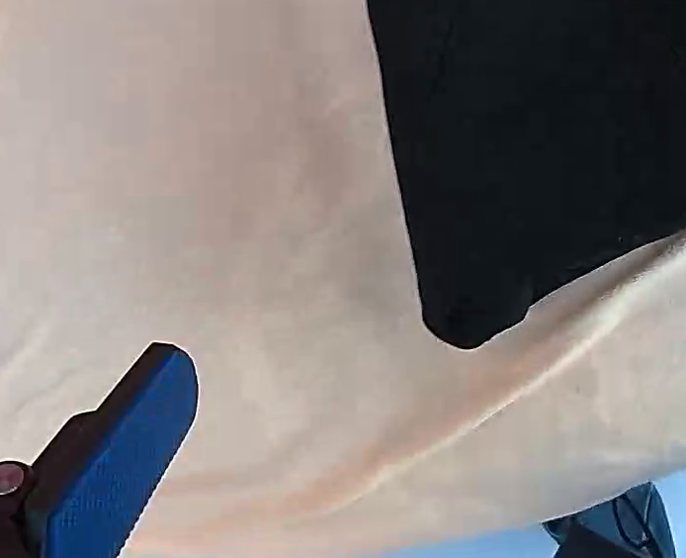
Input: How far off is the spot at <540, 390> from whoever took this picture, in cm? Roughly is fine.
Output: 29 centimetres
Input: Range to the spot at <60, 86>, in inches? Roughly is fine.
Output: 16 inches
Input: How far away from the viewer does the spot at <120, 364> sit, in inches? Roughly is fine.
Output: 14 inches
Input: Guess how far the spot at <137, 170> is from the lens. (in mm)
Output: 369 millimetres
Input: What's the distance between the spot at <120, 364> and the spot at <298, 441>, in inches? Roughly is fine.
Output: 5 inches
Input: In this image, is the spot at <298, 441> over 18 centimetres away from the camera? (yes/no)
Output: yes
